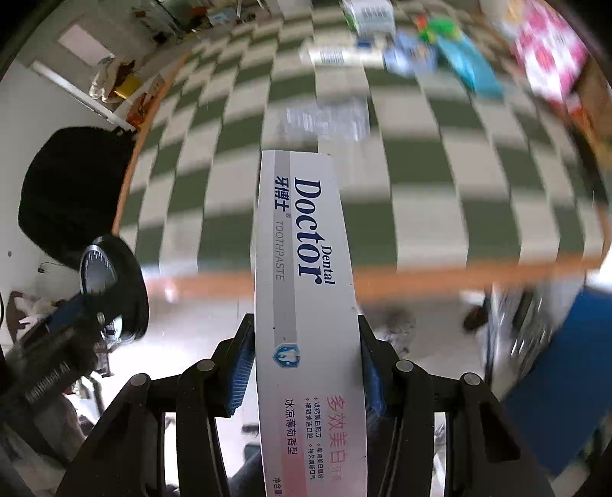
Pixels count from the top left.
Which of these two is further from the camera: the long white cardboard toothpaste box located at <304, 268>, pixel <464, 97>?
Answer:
pixel <464, 97>
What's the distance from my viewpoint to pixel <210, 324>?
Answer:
about 107.6 centimeters
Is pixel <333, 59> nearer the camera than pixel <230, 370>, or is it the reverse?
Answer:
pixel <230, 370>
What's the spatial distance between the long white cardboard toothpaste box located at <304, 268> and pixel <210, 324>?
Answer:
about 110.9 centimeters
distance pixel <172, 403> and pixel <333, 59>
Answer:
about 44.0 centimeters
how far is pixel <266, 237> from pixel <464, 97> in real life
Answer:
about 34.5 centimeters
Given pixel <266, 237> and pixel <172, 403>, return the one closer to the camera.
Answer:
pixel <172, 403>
